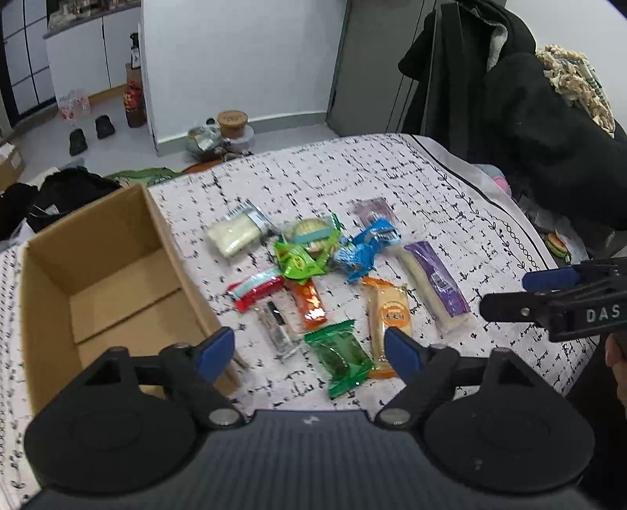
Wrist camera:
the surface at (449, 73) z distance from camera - 392 millimeters
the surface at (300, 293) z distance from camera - 281 millimeters
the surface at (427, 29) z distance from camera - 510 millimeters
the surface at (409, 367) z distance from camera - 109 millimeters
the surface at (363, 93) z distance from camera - 1188 millimeters
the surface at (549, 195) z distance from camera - 384 millimeters
